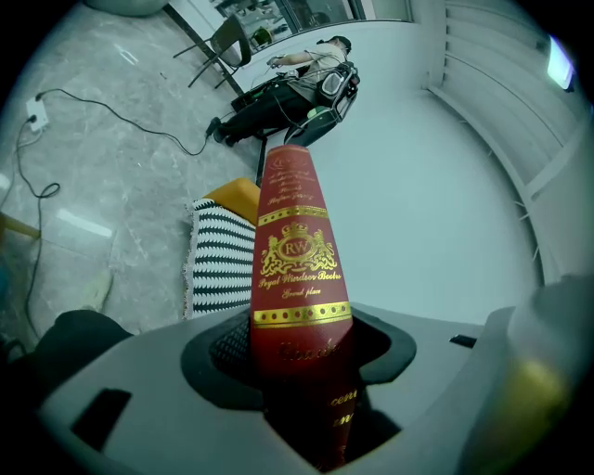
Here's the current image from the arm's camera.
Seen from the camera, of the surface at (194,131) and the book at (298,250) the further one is the surface at (194,131).
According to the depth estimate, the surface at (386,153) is 1031 mm from the camera.
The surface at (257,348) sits 73 mm from the camera.
